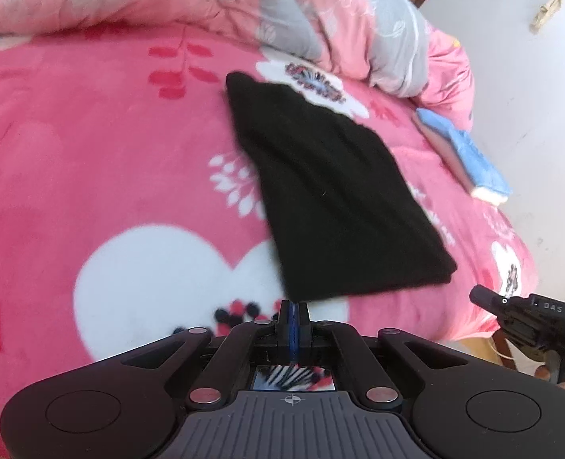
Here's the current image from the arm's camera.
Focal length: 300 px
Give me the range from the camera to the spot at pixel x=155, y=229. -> About 184 mm
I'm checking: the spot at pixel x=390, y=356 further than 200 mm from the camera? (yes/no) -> No
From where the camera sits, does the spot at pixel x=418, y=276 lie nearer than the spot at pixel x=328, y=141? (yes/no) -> Yes
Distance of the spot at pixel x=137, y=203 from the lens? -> About 189 mm
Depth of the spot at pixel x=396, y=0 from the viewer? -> About 504 mm
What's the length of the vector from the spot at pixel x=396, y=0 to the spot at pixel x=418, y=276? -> About 631 mm
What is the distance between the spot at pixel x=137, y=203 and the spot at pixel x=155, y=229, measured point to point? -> About 25 mm
